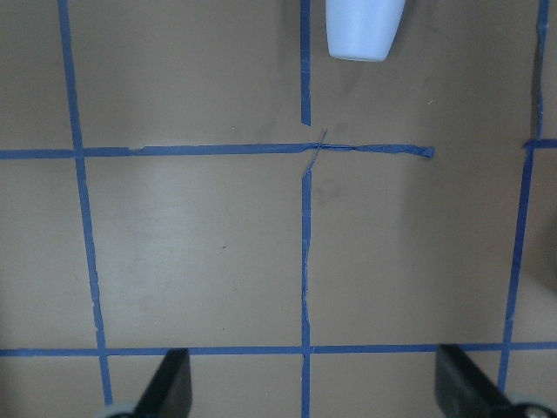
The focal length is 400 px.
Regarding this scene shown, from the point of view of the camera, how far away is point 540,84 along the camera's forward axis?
418 mm

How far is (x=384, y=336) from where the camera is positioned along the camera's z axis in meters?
0.476

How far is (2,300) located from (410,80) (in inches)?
20.51

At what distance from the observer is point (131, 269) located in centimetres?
46.1

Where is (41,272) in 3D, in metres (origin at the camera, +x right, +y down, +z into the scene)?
(-0.273, 0.071, 0.462)

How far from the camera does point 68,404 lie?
497 millimetres

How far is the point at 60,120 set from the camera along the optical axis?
1.404 feet

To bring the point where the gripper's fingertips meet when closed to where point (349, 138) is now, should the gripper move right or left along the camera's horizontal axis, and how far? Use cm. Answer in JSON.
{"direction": "right", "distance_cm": 6.2}

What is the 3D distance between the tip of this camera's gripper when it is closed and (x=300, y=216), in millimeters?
291

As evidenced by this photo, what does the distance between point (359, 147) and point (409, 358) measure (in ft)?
0.846

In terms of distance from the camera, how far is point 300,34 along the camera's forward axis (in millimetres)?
410

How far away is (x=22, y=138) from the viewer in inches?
17.01

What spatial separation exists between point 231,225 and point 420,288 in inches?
8.96

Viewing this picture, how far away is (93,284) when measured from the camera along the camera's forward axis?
465 millimetres

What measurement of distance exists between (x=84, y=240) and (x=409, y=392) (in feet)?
1.385

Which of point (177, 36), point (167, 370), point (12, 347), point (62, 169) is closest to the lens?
point (167, 370)

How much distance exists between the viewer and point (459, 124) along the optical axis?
426mm

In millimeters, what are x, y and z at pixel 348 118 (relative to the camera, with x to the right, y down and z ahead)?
(73, -97, 426)

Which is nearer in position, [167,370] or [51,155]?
[167,370]

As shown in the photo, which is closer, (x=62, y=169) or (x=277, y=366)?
(x=62, y=169)

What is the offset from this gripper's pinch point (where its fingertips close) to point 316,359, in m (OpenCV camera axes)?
(0.032, 0.120, 0.322)

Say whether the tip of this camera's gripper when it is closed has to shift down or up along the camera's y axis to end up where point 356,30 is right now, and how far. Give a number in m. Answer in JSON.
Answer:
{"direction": "up", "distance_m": 0.214}

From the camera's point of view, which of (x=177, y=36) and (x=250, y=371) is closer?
(x=177, y=36)

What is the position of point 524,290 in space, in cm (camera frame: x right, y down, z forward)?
(28.1, 9.2, 46.3)

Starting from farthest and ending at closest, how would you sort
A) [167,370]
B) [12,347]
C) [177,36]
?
[12,347] → [177,36] → [167,370]

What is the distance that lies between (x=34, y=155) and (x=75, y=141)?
4.9 cm

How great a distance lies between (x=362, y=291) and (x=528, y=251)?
0.192 m
